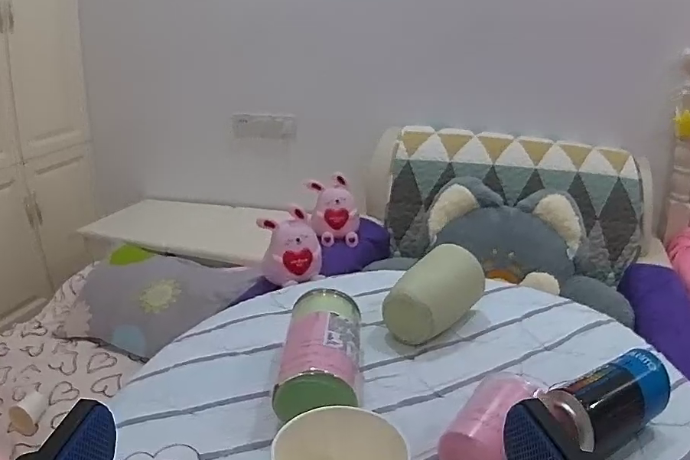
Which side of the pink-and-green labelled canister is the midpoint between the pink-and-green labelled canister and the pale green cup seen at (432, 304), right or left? Right
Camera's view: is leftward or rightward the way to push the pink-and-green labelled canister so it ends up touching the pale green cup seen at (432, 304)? Rightward
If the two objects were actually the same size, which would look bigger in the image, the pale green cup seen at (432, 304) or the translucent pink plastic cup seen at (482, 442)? The translucent pink plastic cup
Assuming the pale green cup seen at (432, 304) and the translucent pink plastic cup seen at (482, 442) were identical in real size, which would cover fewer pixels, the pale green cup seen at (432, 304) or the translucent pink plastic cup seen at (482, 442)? The pale green cup
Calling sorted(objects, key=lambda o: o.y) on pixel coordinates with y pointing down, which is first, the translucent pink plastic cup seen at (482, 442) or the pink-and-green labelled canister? The pink-and-green labelled canister
